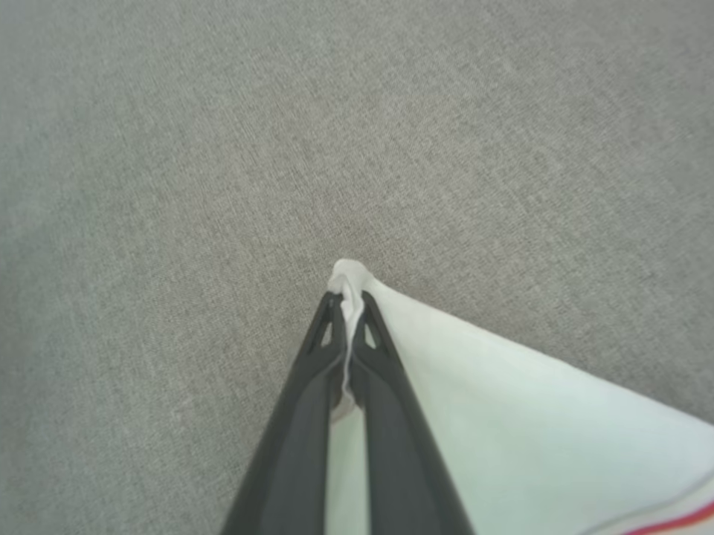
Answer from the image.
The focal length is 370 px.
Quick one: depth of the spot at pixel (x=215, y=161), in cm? 16.9 centimeters
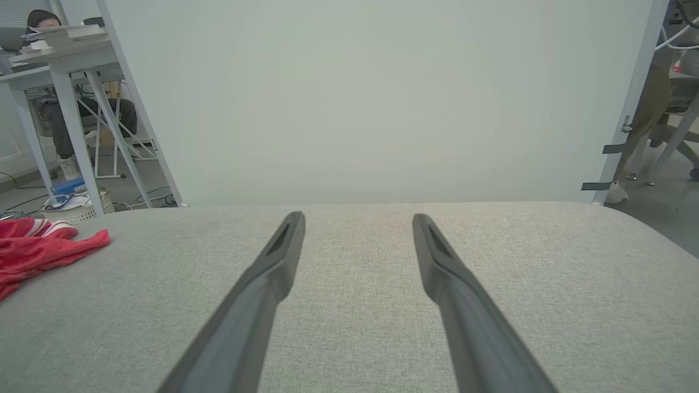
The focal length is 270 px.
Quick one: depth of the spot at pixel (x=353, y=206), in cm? 50.0 centimeters
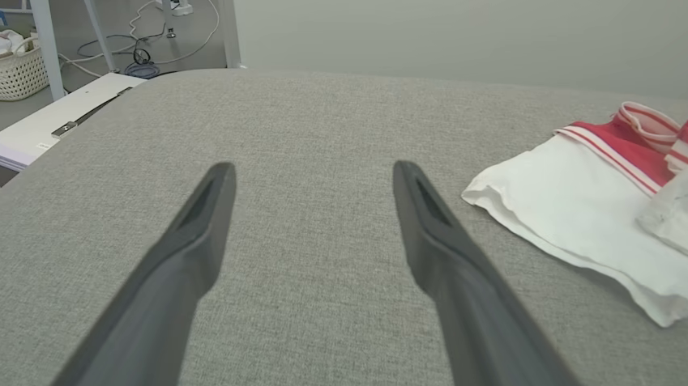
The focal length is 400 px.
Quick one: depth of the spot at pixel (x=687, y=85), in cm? 63.7 centimeters
